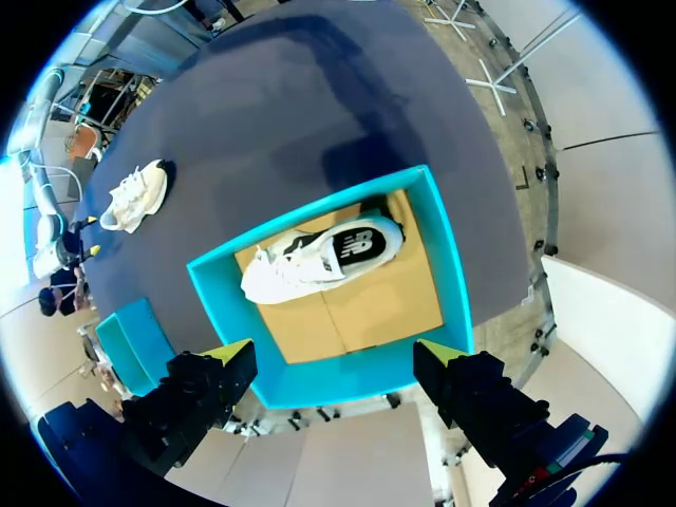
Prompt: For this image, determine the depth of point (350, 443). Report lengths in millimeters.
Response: approx. 1060 millimeters

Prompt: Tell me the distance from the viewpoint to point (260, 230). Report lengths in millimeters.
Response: approx. 274 millimeters

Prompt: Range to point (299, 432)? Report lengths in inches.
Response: approx. 53.5 inches

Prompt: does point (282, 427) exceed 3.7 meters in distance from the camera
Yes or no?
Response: no

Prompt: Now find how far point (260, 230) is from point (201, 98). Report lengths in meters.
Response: approx. 0.446 meters

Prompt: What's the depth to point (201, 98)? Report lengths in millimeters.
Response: approx. 373 millimeters

